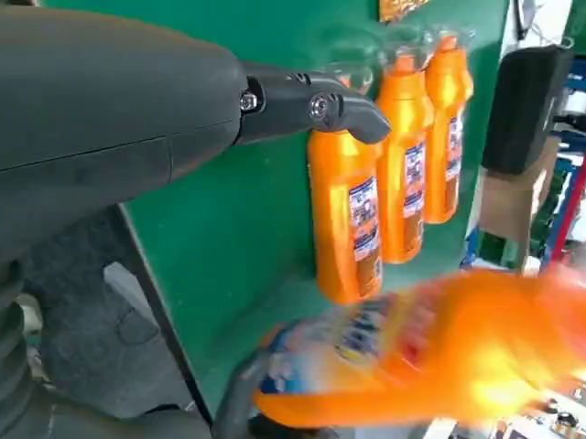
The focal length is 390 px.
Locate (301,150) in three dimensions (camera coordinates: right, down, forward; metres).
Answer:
(0.008, -0.065, 0.371)

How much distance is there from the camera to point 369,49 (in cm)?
39.7

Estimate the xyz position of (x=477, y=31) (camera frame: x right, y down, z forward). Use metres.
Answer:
(0.259, -0.264, 0.549)

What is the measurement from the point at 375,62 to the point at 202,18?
0.207 meters

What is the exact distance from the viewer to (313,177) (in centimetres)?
37.5

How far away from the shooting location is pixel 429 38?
1.487 feet

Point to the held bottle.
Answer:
(444, 347)

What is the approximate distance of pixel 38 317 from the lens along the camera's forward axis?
899 mm

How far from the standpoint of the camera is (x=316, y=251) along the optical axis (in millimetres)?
428

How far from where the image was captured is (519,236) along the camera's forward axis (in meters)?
0.764

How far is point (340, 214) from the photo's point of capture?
0.378 m

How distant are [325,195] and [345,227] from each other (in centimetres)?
3.9

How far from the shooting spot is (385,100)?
404 millimetres
